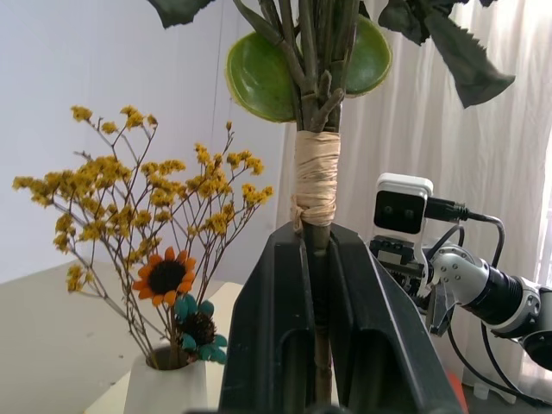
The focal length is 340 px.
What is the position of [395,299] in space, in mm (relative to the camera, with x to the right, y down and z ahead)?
(23, 18, 65)

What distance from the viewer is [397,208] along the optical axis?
28.3cm

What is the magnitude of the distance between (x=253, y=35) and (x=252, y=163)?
15.1 cm

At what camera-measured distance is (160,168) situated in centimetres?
23.6

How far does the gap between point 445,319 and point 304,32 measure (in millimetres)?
209

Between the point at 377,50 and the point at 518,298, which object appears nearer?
the point at 377,50

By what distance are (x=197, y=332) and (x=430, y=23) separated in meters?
0.207

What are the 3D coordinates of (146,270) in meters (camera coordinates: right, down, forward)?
(-0.080, 0.039, 0.212)

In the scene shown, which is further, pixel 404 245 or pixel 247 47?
pixel 404 245

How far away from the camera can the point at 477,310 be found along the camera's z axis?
1.118 ft

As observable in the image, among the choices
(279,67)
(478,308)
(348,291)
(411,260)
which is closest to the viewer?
(348,291)

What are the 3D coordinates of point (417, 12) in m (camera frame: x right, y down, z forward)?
(0.044, -0.060, 0.103)

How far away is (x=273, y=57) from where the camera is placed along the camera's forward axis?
92mm

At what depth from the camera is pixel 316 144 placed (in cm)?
8.1

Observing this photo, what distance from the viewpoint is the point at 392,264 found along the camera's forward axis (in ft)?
0.906

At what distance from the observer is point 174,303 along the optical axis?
0.715 ft

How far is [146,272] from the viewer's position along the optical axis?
21.2 cm

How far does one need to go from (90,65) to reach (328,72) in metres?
0.865

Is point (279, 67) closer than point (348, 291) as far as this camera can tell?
No

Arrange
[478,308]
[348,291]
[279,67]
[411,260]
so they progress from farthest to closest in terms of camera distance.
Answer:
[478,308] > [411,260] > [279,67] > [348,291]

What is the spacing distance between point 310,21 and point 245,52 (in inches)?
0.77

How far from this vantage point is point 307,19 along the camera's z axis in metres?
0.085
